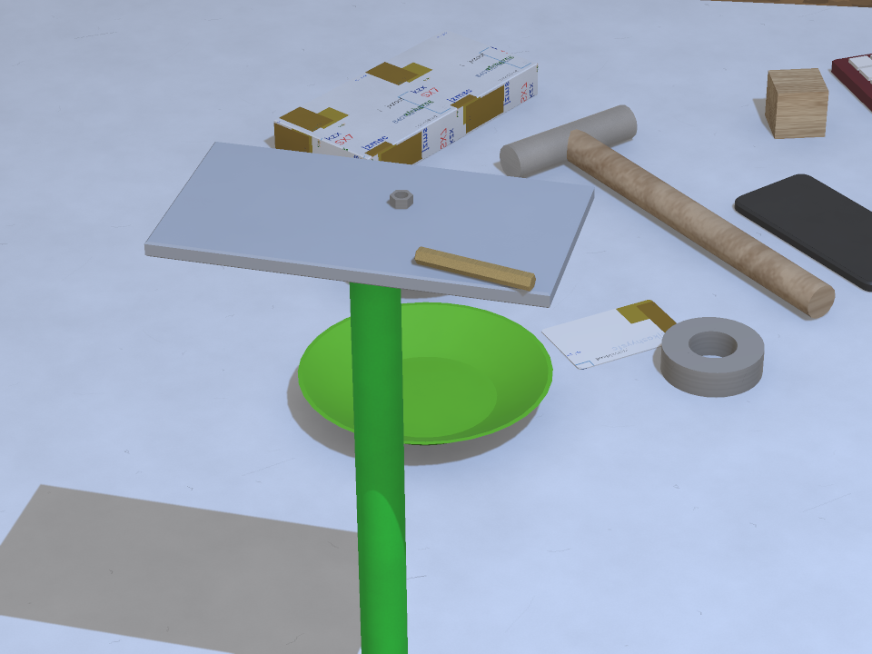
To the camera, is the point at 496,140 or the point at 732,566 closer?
the point at 732,566

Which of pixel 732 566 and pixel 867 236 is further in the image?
pixel 867 236

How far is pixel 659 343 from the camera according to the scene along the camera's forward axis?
1.643 metres

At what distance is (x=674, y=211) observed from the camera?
175.2 cm

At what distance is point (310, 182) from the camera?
3.910 ft

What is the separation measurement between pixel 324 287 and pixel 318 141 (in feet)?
0.549

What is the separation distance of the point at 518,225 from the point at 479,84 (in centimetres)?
75.9

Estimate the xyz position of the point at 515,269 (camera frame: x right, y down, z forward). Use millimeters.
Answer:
(36, -26, 1109)

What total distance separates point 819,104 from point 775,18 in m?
0.210

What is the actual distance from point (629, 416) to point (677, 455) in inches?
1.99

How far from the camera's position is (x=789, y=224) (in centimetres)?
175.8

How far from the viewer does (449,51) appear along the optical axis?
195.1cm

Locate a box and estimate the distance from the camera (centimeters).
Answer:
(411, 103), 187.7 centimeters

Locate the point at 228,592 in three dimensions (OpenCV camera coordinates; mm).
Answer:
(-120, 154, 1427)

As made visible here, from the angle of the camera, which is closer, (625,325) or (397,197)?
(397,197)

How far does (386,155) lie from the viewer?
1821 mm

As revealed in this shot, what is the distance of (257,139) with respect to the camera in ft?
6.198

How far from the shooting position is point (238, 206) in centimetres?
117.3
